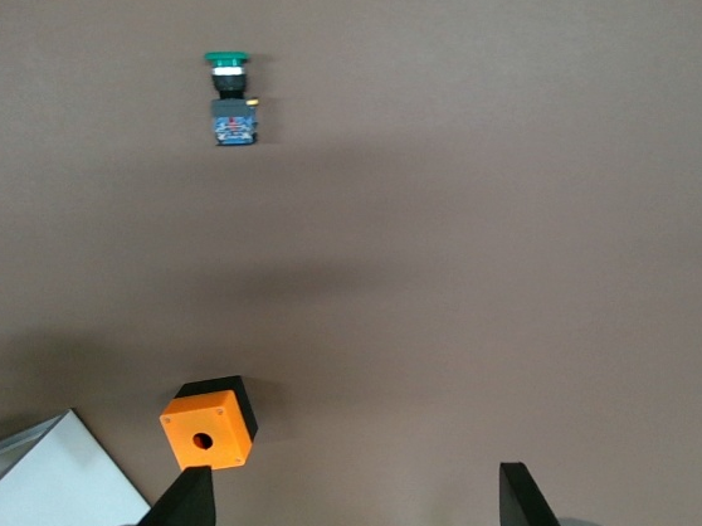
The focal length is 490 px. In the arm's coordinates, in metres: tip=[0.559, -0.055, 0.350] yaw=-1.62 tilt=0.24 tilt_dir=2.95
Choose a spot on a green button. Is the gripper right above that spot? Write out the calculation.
Green button: pixel (229, 61)
Where the gripper would land: (386, 231)
Error right in the image ≈ -0.134 m
Error up in the image ≈ 0.160 m
Image right, in the arm's axes = (cos(yaw), sin(yaw)) = (cos(-1.62), sin(-1.62)) = (-0.049, -0.999)
Image up, in the arm's axes = (-sin(yaw), cos(yaw)) = (0.999, -0.049)
Move = error right × image right + error up × image up = -0.134 × (-0.049, -0.999) + 0.160 × (0.999, -0.049) = (0.166, 0.126) m
New position = tip + move = (0.559, -0.055) + (0.166, 0.126) = (0.725, 0.071) m
Distance to move = √(0.166² + 0.126²) = 0.208 m
Lined up (within 0.02 m)? 0.208 ≥ 0.02, so no
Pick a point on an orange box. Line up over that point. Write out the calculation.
Orange box: pixel (208, 425)
Where the gripper would land: (386, 231)
Error right in the image ≈ -0.192 m
Error up in the image ≈ -0.196 m
Image right, in the arm's axes = (cos(yaw), sin(yaw)) = (cos(-1.62), sin(-1.62)) = (-0.049, -0.999)
Image up, in the arm's axes = (-sin(yaw), cos(yaw)) = (0.999, -0.049)
Move = error right × image right + error up × image up = -0.192 × (-0.049, -0.999) + (-0.196) × (0.999, -0.049) = (-0.186, 0.201) m
New position = tip + move = (0.559, -0.055) + (-0.186, 0.201) = (0.373, 0.146) m
Distance to move = √((-0.186)² + 0.201²) = 0.274 m
Lined up before moving (within 0.02 m)? 0.274 ≥ 0.02, so no
